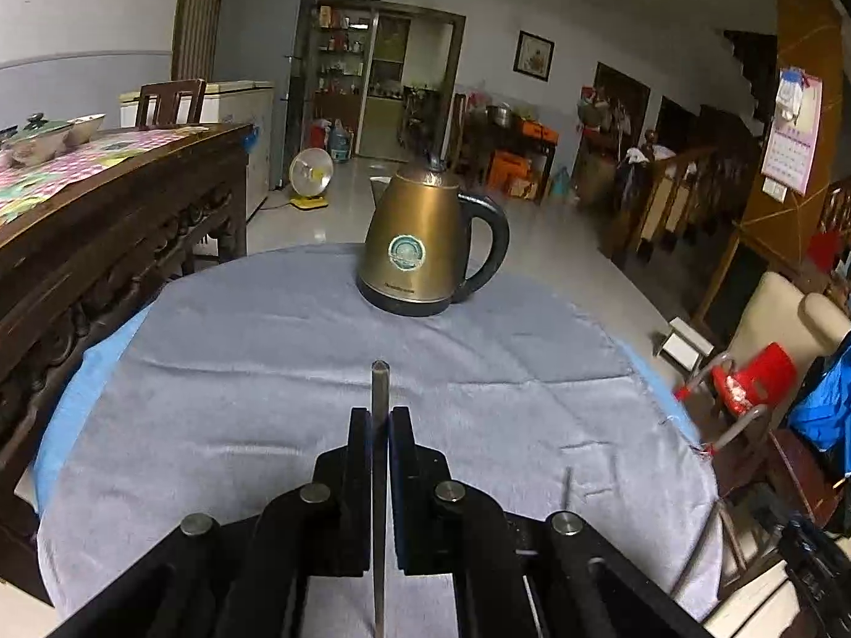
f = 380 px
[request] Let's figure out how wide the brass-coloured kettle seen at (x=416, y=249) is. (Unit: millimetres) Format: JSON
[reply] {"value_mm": 212}
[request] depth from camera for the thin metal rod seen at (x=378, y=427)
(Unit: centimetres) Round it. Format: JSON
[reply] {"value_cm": 12}
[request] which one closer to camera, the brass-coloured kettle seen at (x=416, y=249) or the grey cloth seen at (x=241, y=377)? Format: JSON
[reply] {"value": "grey cloth"}
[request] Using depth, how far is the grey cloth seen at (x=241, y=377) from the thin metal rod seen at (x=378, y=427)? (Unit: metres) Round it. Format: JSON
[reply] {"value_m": 0.34}
